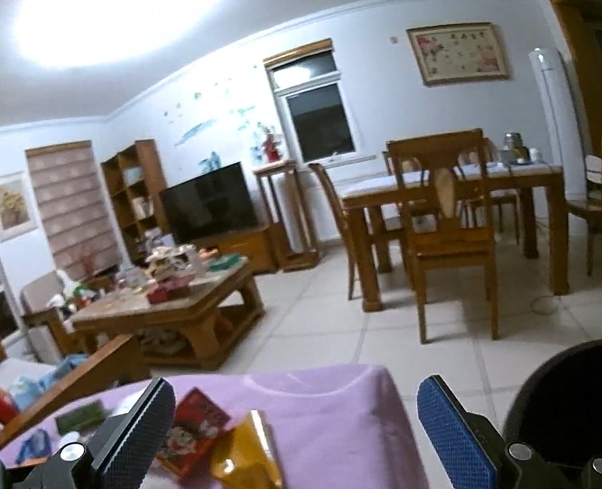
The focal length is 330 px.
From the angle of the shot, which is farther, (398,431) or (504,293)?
(504,293)

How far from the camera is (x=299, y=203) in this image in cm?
367.6

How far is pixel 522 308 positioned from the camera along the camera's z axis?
1.70m

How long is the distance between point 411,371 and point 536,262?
1.69 metres

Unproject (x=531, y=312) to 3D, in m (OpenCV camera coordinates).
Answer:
(1.395, 0.346, 1.634)

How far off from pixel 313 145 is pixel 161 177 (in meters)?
2.18

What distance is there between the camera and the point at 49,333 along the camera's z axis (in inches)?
99.02

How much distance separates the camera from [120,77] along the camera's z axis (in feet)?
11.52

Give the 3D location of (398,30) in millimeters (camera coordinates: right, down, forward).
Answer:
(1105, -2516, 3161)

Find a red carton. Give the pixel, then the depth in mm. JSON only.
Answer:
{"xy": [193, 432], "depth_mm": 262}

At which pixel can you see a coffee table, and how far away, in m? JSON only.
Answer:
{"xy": [171, 308], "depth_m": 1.875}

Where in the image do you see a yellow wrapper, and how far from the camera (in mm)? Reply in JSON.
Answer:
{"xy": [250, 469], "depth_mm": 209}

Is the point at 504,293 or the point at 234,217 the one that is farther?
the point at 234,217

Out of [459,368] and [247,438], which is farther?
[459,368]

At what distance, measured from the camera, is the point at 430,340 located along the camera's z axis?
5.520 feet

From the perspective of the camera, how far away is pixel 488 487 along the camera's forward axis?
0.06 m

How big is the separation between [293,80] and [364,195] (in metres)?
2.44

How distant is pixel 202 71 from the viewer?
390.2cm

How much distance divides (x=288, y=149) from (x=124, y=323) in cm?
275.8

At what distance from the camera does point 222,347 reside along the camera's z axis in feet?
6.60
